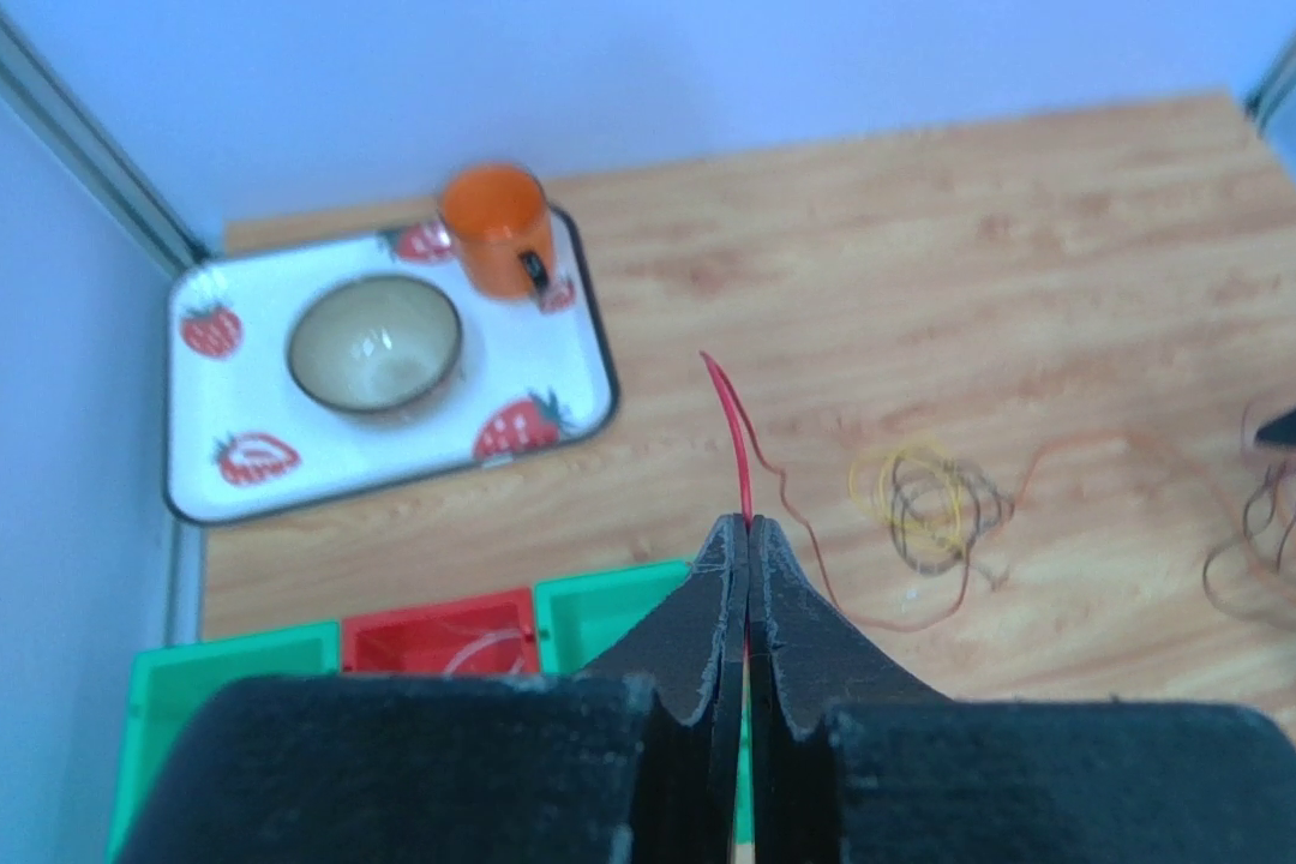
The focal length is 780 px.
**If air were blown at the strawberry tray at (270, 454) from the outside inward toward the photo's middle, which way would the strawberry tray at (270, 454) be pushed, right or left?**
right

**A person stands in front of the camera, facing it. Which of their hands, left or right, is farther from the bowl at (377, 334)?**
left

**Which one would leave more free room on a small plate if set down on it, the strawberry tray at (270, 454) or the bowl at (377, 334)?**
the bowl

